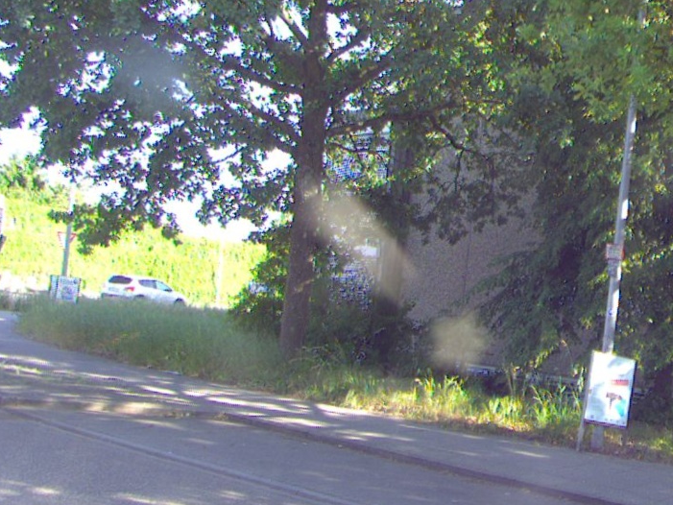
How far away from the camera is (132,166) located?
64.0 feet

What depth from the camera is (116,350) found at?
18535 mm

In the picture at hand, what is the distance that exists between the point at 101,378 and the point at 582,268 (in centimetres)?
731

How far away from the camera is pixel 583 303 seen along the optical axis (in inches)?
540

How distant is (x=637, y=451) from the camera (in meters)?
11.4

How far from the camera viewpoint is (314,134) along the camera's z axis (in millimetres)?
17412

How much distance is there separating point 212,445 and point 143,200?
10.6 m

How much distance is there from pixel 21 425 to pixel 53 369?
5001 millimetres

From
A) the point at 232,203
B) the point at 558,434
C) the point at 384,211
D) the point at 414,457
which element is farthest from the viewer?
the point at 384,211

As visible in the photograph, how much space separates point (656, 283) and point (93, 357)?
33.8ft

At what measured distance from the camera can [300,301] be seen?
56.3 ft

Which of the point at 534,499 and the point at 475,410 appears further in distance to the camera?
the point at 475,410

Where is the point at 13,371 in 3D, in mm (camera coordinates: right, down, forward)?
(-4473, 1686, 15006)

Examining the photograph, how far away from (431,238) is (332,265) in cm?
563

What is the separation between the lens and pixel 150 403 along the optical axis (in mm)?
12913

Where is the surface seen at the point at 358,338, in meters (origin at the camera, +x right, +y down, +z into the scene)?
(0.43, 1.53, 17.99)

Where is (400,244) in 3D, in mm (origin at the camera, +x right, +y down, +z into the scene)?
(1770, -236, 26099)

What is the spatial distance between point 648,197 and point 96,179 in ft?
40.9

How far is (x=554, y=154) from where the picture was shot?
13.6 metres

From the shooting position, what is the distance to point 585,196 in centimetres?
1415

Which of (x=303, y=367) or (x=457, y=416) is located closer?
(x=457, y=416)

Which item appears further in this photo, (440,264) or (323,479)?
(440,264)

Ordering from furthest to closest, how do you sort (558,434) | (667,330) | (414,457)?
(667,330) > (558,434) > (414,457)
